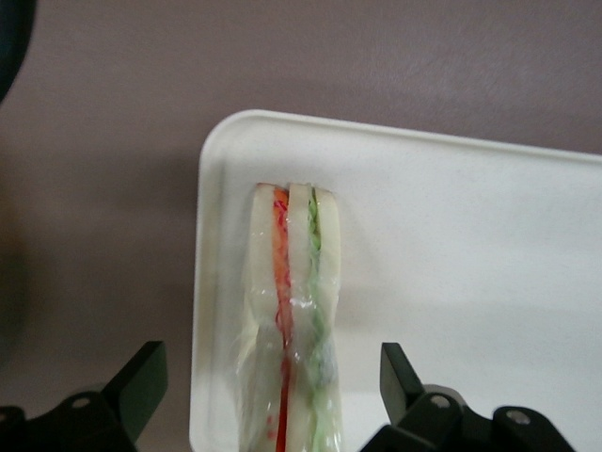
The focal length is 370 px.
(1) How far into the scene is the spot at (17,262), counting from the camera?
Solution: 0.252 metres
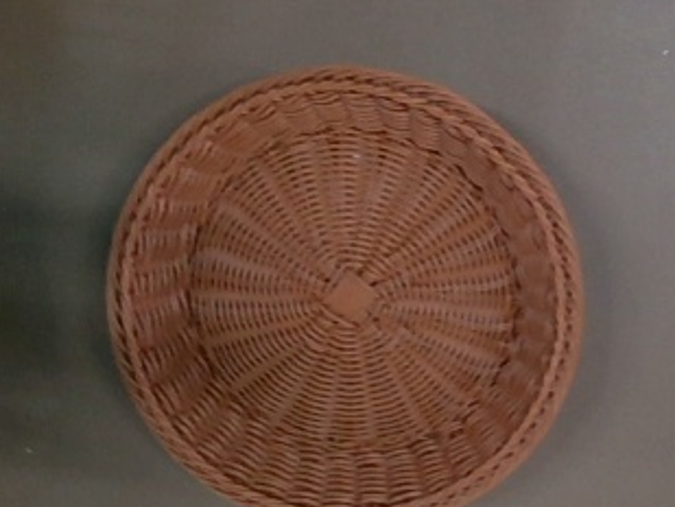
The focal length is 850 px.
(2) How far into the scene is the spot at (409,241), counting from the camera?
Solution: 0.556 metres
